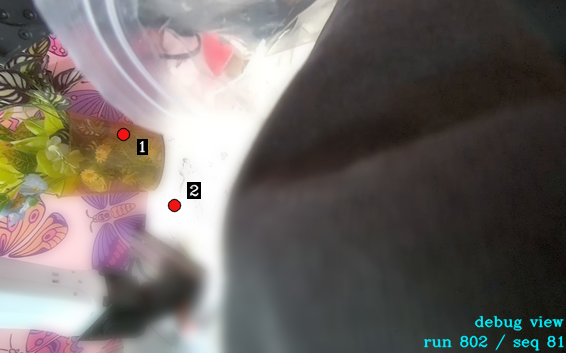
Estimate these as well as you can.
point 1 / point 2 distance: 7.1 inches
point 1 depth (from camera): 23.1 inches
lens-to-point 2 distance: 22.8 inches
